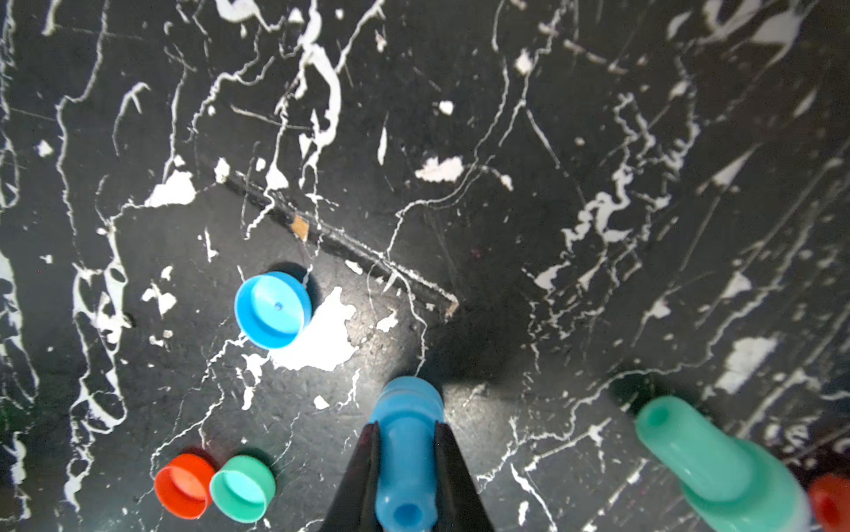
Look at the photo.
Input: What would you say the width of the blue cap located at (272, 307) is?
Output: 28 millimeters
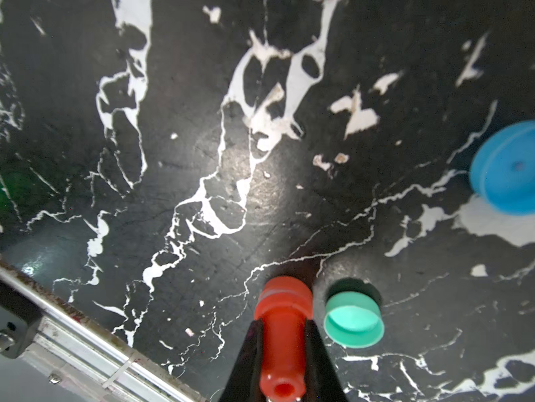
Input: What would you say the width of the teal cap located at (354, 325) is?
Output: 26 millimeters
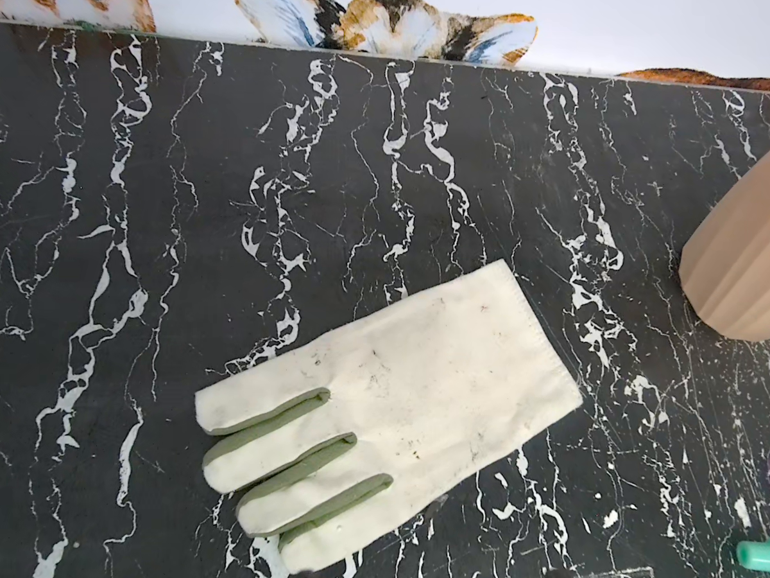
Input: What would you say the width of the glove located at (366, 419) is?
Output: 133 millimeters
